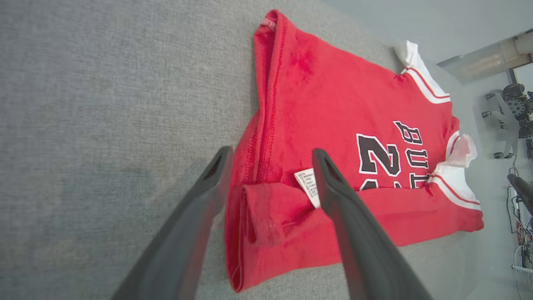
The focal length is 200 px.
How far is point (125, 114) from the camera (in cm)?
12.0
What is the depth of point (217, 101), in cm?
14.9
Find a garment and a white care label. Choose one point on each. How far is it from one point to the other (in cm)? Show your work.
Garment: at (352, 109), depth ~ 21.9 cm
White care label: at (304, 176), depth ~ 15.8 cm
Gap across the image ~ 8.9 cm
Depth gap = 21.9 - 15.8 = 6.1 cm
Total distance = sqrt(gap across the image**2 + depth gap**2) = sqrt(8.9**2 + 6.1**2) = 10.8 cm
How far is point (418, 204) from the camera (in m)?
0.23
